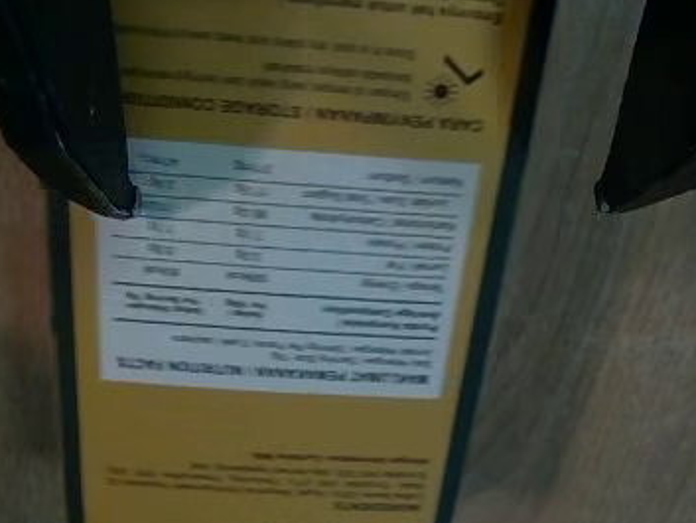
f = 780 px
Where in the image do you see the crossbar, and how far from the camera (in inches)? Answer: not visible
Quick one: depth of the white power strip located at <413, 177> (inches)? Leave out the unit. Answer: no white power strip visible
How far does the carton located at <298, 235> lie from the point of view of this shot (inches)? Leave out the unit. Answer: 5.1
